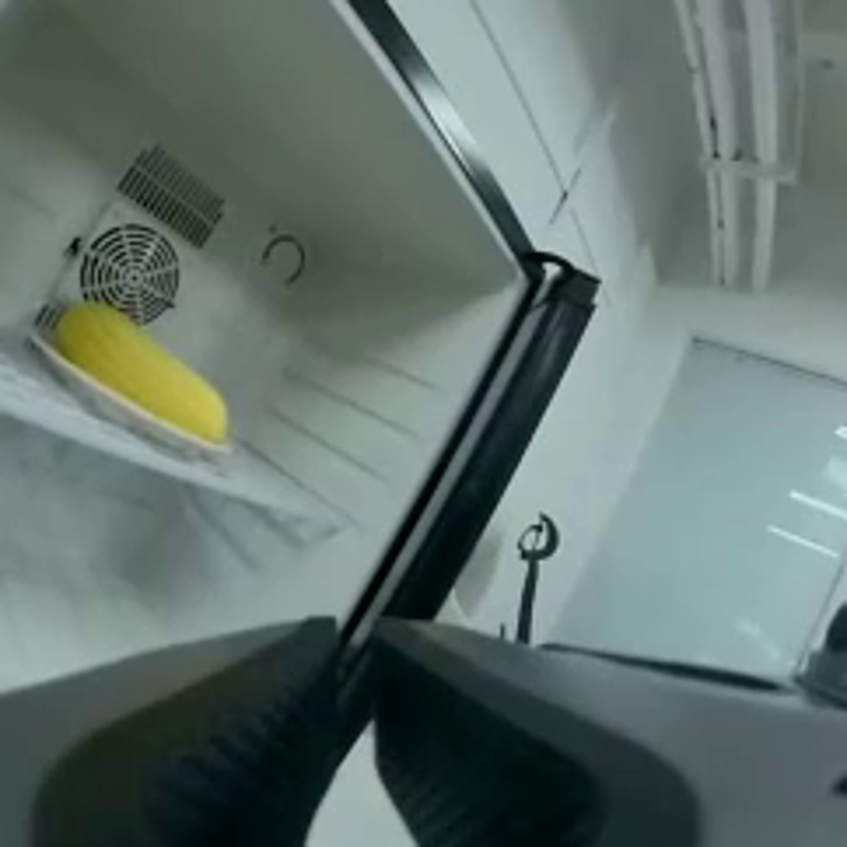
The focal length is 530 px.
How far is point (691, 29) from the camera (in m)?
1.409
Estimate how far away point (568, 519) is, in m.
2.646
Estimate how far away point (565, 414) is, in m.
2.315
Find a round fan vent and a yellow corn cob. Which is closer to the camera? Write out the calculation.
Round fan vent: pixel (127, 267), depth ~ 37.9 cm
Yellow corn cob: pixel (96, 337), depth ~ 32.6 cm
Comparison: 32.6 < 37.9
Closer: yellow corn cob
